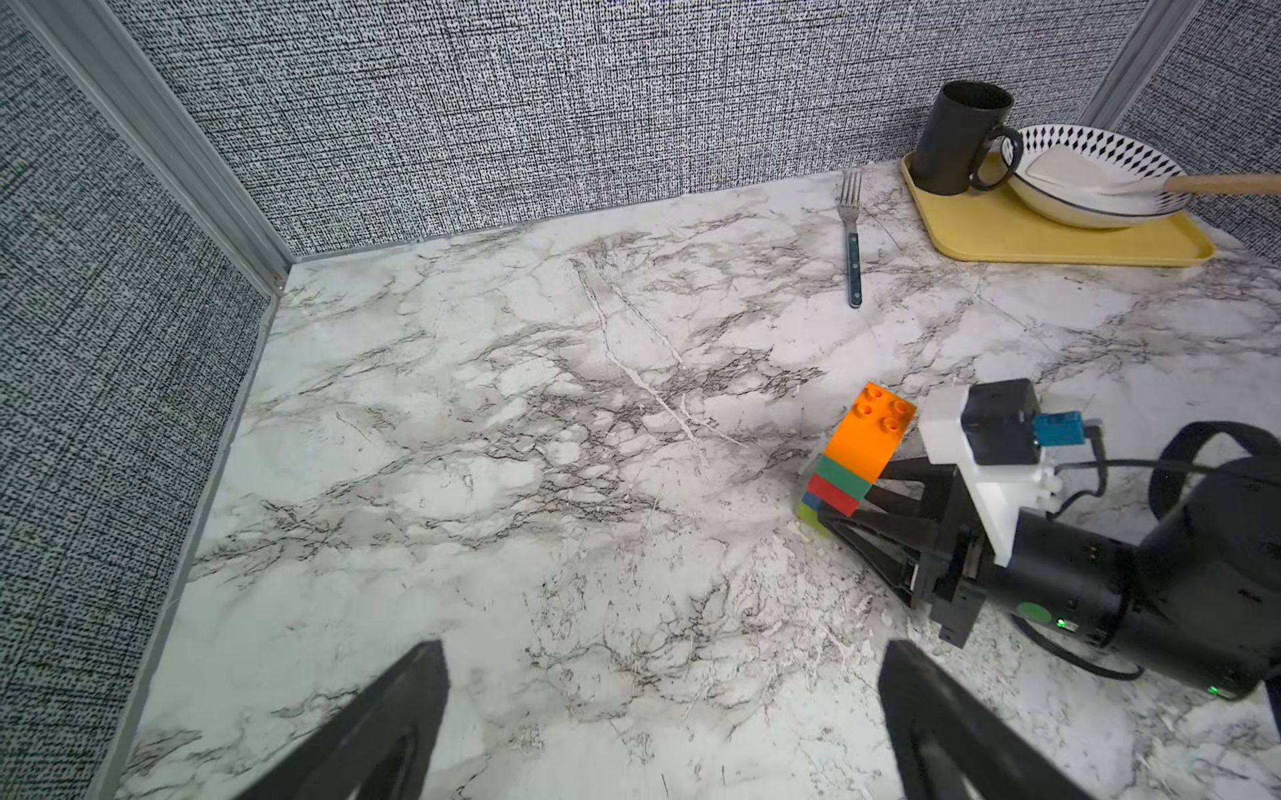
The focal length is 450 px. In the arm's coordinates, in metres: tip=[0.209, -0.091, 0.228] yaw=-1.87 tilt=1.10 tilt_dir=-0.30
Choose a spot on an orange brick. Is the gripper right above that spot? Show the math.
Orange brick: pixel (861, 448)
Going straight down, the gripper lands at: (655, 722)
Offset right in the picture ≈ 0.117 m
Offset up in the picture ≈ 0.118 m
Picture right, in the arm's axes = (cos(yaw), sin(yaw)) = (cos(-1.87), sin(-1.87)) = (-0.295, -0.956)
Picture up, in the arm's axes = (-sin(yaw), cos(yaw)) = (0.956, -0.295)
Move = offset right × picture right + offset up × picture up = 0.117 × (-0.295, -0.956) + 0.118 × (0.956, -0.295) = (0.078, -0.147) m
Target = tip + move = (0.209, -0.091) + (0.078, -0.147) = (0.287, -0.238) m
Length of the move = √(0.078² + (-0.147)²) = 0.166 m
Lined up (within 0.02 m)? 0.166 ≥ 0.02, so no
